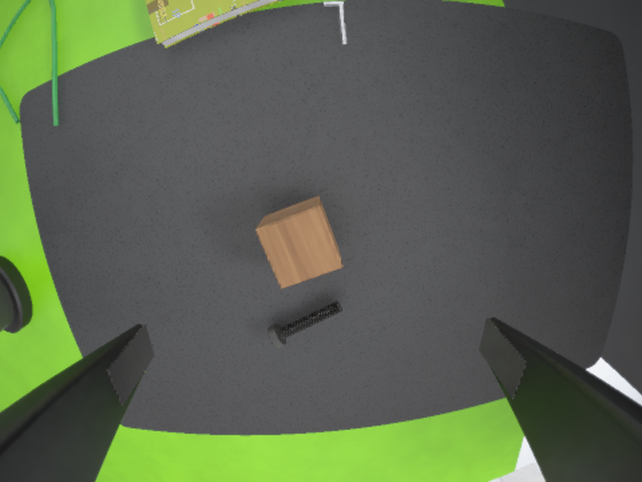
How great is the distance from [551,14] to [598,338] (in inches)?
21.36

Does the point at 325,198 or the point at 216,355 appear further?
the point at 216,355

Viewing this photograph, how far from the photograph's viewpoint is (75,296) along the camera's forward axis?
0.261 m

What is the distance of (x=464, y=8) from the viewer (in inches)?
7.90

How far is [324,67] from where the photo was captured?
215 mm

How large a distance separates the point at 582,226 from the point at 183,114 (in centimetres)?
36.4

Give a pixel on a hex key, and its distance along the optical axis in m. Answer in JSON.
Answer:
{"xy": [340, 18], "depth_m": 0.202}

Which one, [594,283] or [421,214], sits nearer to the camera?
[421,214]

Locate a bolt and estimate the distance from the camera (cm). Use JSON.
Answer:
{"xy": [301, 323], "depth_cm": 25.5}

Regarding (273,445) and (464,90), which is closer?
(464,90)

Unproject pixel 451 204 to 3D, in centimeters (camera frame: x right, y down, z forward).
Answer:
(10.1, -2.8, 24.4)

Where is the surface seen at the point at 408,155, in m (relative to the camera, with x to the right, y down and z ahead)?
(0.065, -0.062, 0.234)

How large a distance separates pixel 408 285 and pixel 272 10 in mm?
239

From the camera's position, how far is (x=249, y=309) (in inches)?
10.45

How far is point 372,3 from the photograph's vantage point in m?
0.201

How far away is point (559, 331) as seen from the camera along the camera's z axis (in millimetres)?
283

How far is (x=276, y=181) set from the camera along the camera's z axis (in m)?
0.238

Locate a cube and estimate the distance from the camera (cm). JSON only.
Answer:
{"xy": [298, 243], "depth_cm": 20.6}

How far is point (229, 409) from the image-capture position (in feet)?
0.974

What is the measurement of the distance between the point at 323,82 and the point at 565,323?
33.1 centimetres
